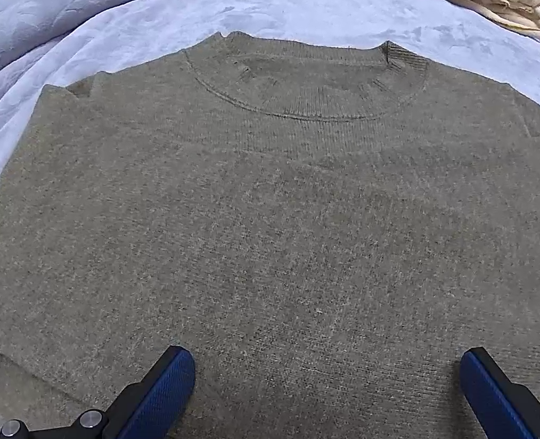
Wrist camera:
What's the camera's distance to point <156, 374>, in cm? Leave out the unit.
8.9
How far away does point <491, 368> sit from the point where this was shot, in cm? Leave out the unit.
7.8
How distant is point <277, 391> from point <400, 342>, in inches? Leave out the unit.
2.1
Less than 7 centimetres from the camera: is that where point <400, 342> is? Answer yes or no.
no
